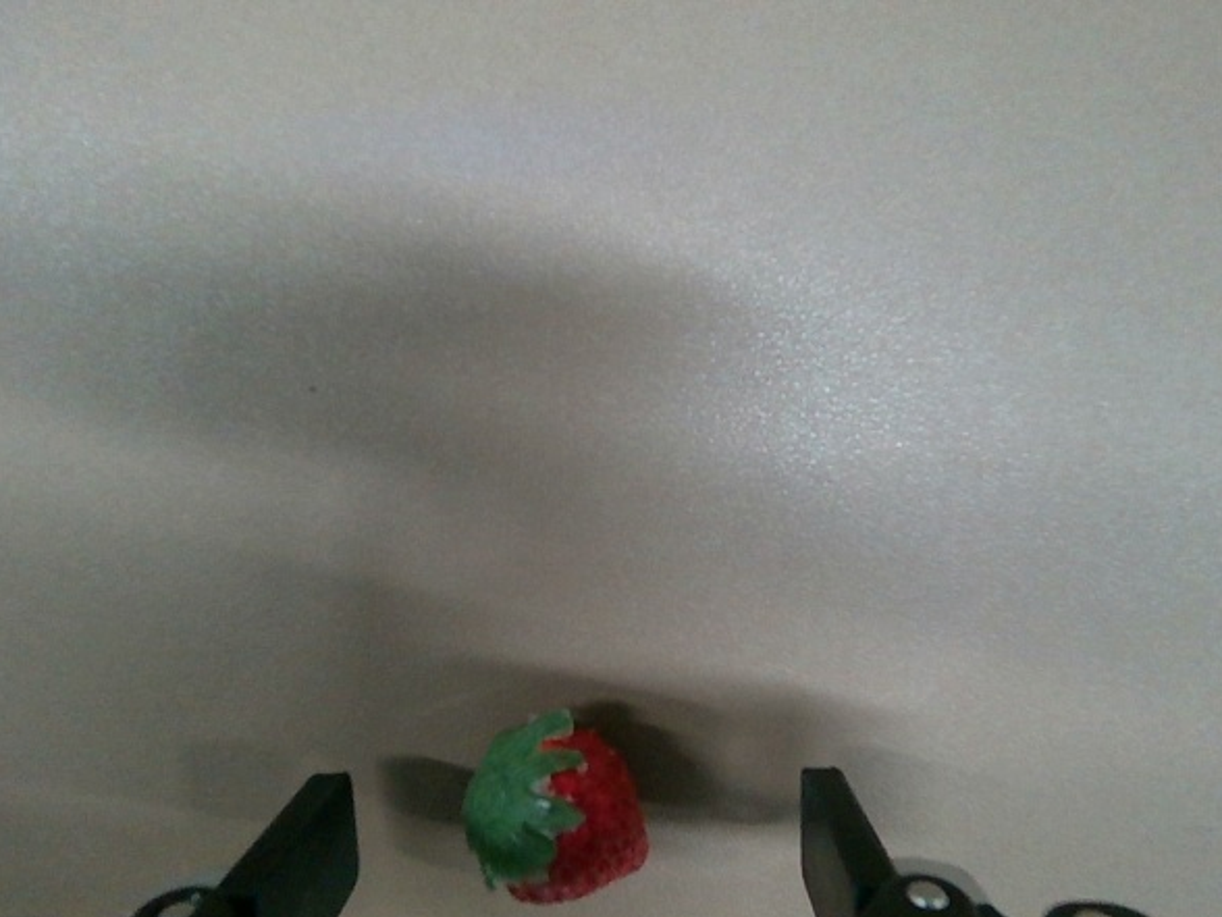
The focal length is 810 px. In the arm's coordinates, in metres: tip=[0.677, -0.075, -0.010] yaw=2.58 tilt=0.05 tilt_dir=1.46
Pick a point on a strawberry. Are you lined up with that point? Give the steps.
Strawberry: pixel (555, 826)
Where the gripper would land: (579, 795)
Gap right in the picture ≈ -0.003 m
Gap up in the picture ≈ 0.009 m, ignoring height (the point only appears below the landing spot because of the viewpoint)
Picture right, in the arm's axes = (cos(yaw), sin(yaw)) = (cos(2.58), sin(2.58)) = (-0.846, 0.533)
Picture up, in the arm's axes = (-sin(yaw), cos(yaw)) = (-0.533, -0.846)
Move = gap right · picture right + gap up · picture up = -0.003 · (-0.846, 0.533) + 0.009 · (-0.533, -0.846) = (-0.002, -0.009) m
Goal = tip + move = (0.677, -0.075) + (-0.002, -0.009) = (0.675, -0.084) m
Distance to move = √((-0.002)² + (-0.009)²) = 0.009 m
Lined up (within 0.02 m)? 0.009 < 0.02, so yes
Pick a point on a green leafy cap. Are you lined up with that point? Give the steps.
Green leafy cap: pixel (514, 820)
Where the gripper would land: (579, 795)
Gap right in the picture ≈ -0.010 m
Gap up in the picture ≈ 0.010 m, ignoring height (the point only appears below the landing spot because of the viewpoint)
Picture right, in the arm's axes = (cos(yaw), sin(yaw)) = (cos(2.58), sin(2.58)) = (-0.846, 0.533)
Picture up, in the arm's axes = (-sin(yaw), cos(yaw)) = (-0.533, -0.846)
Move = gap right · picture right + gap up · picture up = -0.010 · (-0.846, 0.533) + 0.010 · (-0.533, -0.846) = (0.003, -0.014) m
Goal = tip + move = (0.677, -0.075) + (0.003, -0.014) = (0.680, -0.089) m
Distance to move = √(0.003² + (-0.014)²) = 0.014 m
Lined up (within 0.02 m)? 0.014 < 0.02, so yes
